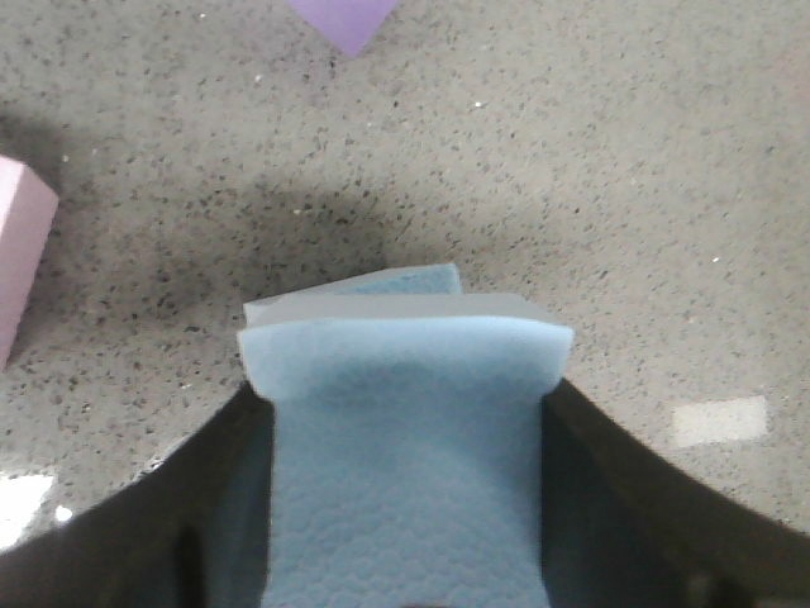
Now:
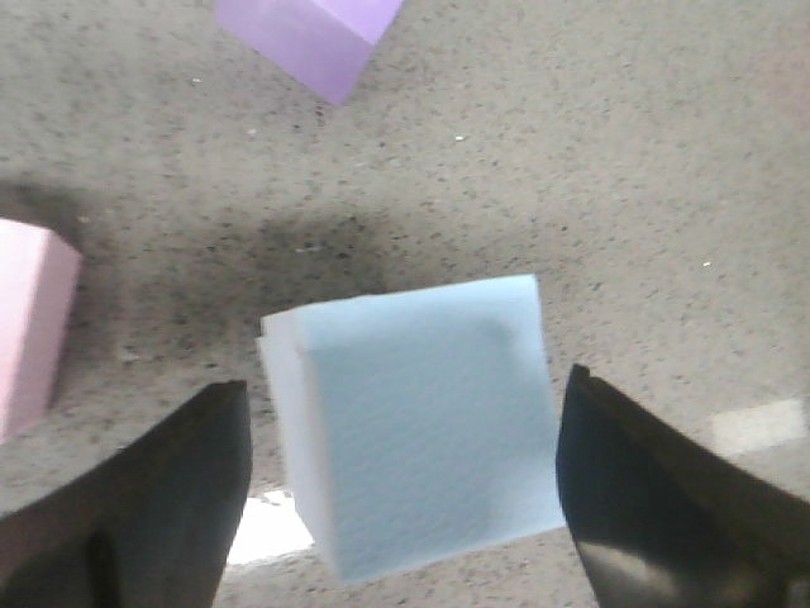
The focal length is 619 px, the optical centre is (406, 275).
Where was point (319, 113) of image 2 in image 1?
[332, 64]
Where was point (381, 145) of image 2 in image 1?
[395, 104]
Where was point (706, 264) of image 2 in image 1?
[716, 259]
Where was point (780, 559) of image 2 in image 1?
on the gripper
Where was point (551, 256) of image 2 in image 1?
[560, 239]
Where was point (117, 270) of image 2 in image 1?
[99, 217]
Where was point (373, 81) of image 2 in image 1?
[393, 34]
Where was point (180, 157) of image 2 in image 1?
[175, 98]
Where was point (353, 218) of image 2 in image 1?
[358, 182]
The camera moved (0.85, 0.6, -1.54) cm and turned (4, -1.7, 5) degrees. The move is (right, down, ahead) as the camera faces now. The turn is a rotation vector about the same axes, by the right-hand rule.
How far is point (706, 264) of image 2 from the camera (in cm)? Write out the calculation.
Same point in image 1: (716, 259)
Lens distortion: small
Without the rotation = (716, 259) rotated by (-4, 1.7, -5) degrees = (738, 274)
Shift in x = 738 - 706 = 32 px
Pixels from centre = 738 - 406 = 332 px
Depth = (focal length × move right - pixels from centre × move ahead) / shift = (619 × 0.85 - 332 × (-1.54)) / 32 = (526.15 - (-511.28)) / 32 = 1037.43 / 32 = 32.4 cm
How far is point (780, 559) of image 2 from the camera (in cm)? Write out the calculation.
Same point in image 1: it moves with the camera, so can't triangulate
Depth ≈ 6.1 cm
